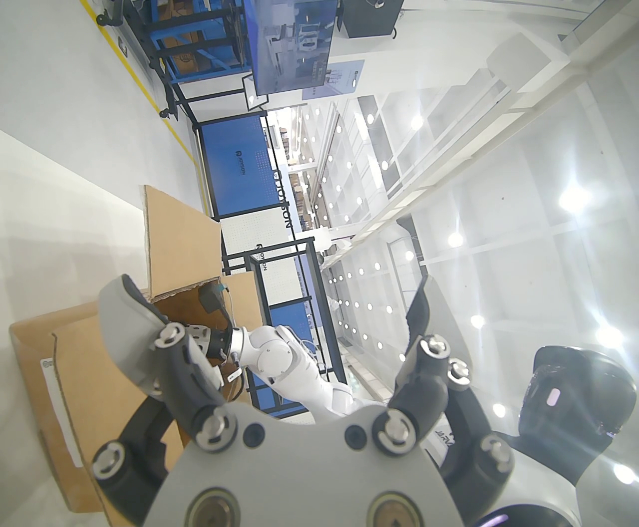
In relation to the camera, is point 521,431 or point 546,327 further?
point 546,327

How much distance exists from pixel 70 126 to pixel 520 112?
5.636 meters

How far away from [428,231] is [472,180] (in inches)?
49.34

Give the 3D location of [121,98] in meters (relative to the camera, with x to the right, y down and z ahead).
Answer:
(-1.330, -1.230, 1.614)

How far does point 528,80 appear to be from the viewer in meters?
2.974

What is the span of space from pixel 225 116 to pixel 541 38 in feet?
15.205

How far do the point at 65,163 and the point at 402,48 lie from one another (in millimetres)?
3862

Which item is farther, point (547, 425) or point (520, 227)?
point (520, 227)

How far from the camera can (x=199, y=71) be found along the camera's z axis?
256.7cm

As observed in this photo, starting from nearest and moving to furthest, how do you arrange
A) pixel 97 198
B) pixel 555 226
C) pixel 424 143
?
1. pixel 97 198
2. pixel 555 226
3. pixel 424 143

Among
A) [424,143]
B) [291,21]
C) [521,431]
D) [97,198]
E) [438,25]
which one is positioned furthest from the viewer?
[424,143]

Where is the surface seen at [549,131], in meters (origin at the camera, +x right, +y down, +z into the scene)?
(3.840, -2.158, 3.416)

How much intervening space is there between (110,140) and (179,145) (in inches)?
57.45

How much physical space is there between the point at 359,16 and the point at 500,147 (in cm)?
318.8

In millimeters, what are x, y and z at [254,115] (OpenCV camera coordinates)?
(-764, -2278, 3501)

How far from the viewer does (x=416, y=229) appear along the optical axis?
5359 millimetres

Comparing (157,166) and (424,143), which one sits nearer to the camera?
(157,166)

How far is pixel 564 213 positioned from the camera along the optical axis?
3.326m

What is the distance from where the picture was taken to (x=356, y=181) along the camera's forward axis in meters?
5.829

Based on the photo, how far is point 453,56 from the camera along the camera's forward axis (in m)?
3.164

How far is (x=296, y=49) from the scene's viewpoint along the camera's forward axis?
7.059 ft

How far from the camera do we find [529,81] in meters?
2.992

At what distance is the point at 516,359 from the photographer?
12.194 feet
